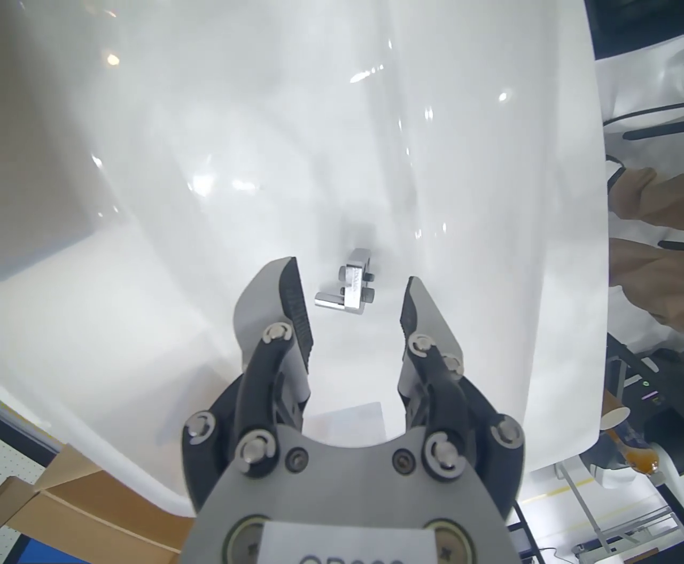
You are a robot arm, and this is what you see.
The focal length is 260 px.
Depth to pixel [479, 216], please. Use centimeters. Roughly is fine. 16 cm
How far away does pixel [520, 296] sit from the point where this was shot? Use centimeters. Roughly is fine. 19 cm
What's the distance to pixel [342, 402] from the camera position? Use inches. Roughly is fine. 10 in
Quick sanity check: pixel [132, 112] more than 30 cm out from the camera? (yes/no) no
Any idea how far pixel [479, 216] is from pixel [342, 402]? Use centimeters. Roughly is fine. 21 cm
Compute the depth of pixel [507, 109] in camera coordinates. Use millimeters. 129 mm
